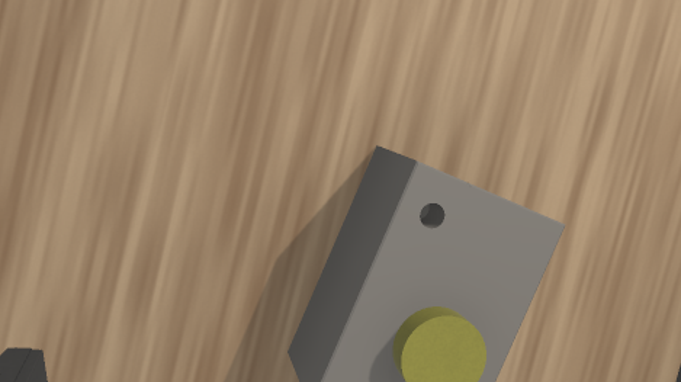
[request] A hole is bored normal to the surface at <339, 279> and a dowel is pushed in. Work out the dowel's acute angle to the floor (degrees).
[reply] 0 degrees
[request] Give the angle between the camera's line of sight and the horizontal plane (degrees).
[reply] 75 degrees
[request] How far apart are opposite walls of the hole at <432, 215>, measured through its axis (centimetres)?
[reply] 0.7 centimetres
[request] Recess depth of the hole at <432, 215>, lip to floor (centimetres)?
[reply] 1.2 centimetres
